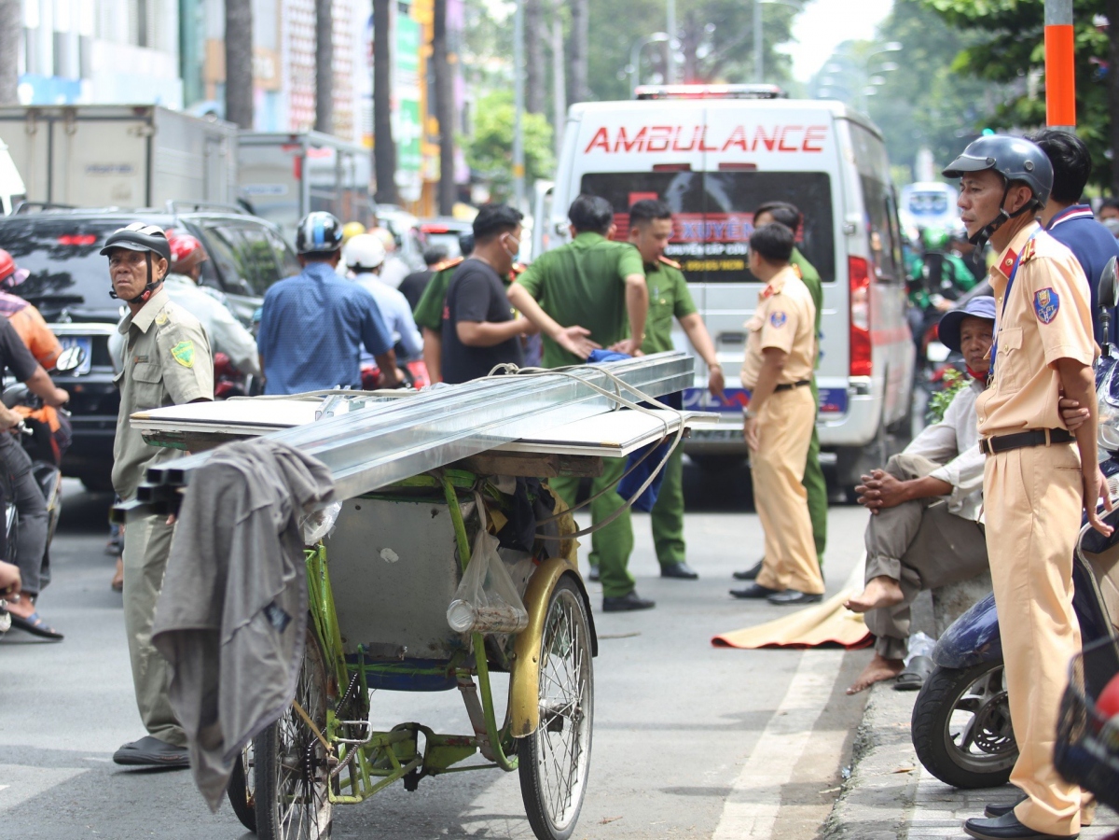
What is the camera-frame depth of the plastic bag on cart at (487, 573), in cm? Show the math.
Edges: (474, 493), (526, 625)
Real span parallel to the image plane ≈ 37.3 cm
Span in pixels = sqrt((526 - 474)^2 + (625 - 493)^2) = 142 px
Focal length ≈ 3370 px
Depth = focal length * real span / span in pixels = 3370 * 37.3 / 142 = 885.2 cm
